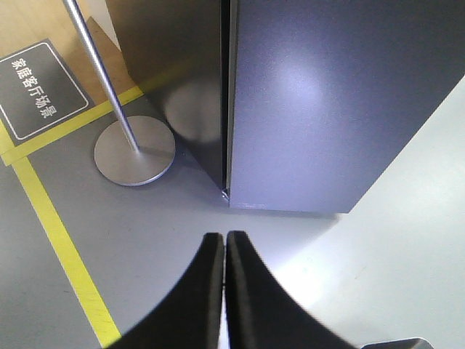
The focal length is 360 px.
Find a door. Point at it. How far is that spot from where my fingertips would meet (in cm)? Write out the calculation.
Where the fingertips would meet: at (223, 248), depth ≈ 12.0 cm
Door: at (327, 95), depth ≈ 61.2 cm
Ahead = object depth - fingertip depth = 61.2 - 12.0 = 49.2 cm
Right of the fingertips ≈ 17.9 cm
Down from the fingertips ≈ -14.0 cm
Distance = √(ahead² + right² + down²) = √(49.2² + 17.9² + (-14.0)²) = 54.2 cm
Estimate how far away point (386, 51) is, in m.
0.518
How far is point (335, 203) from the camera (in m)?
1.006
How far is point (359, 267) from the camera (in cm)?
103.3
